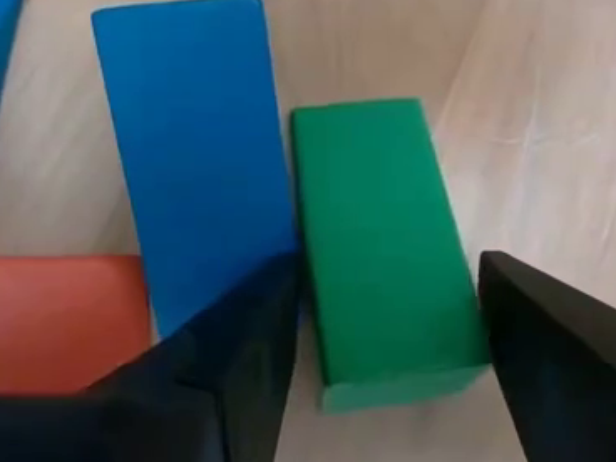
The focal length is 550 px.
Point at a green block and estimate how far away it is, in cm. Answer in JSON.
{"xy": [404, 342], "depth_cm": 8.9}
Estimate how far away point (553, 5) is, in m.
0.120
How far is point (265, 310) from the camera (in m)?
0.082
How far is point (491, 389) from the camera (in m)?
0.107
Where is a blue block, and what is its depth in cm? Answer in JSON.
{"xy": [184, 56], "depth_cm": 8.5}
